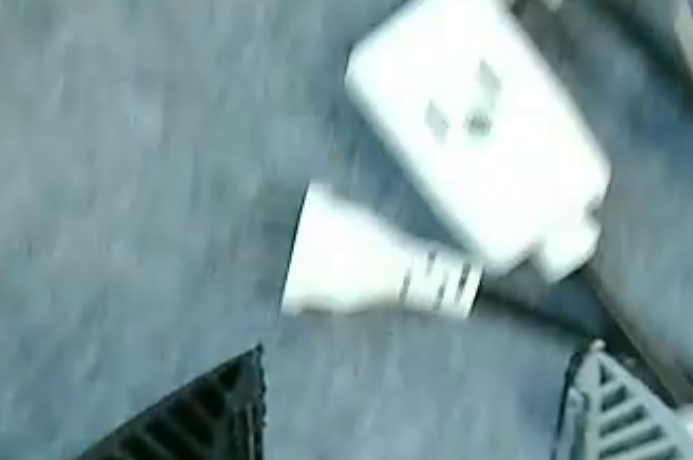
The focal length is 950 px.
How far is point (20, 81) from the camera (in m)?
0.219
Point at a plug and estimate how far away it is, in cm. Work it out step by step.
Pixel: (377, 273)
Endpoints: (294, 246), (478, 287)
Apparent size = √((478 − 294)² + (287 − 246)²) = 189 px
Real size ≈ 3.8 cm
Depth = focal length × real size / apparent size = 950 × 3.8 / 189 = 19.1 cm
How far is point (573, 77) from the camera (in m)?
0.197
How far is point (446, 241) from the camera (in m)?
0.199
